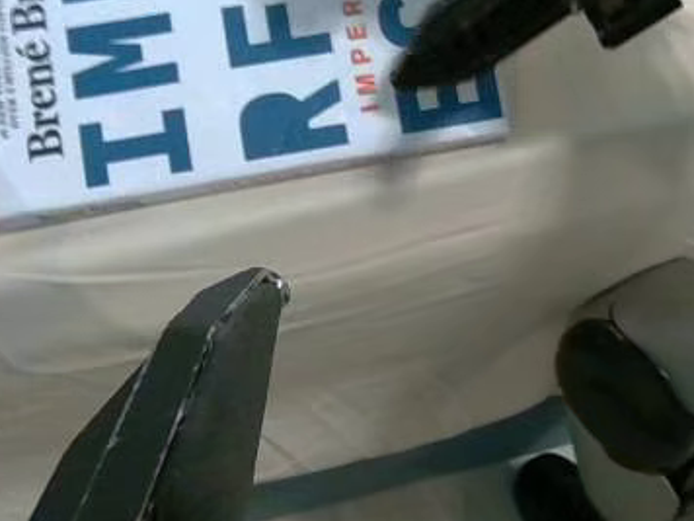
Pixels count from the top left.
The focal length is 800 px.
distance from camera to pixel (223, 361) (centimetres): 9
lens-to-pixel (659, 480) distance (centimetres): 43
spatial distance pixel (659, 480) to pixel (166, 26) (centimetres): 35
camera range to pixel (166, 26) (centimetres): 33
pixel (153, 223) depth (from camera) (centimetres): 32
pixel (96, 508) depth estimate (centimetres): 7
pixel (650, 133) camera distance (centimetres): 32
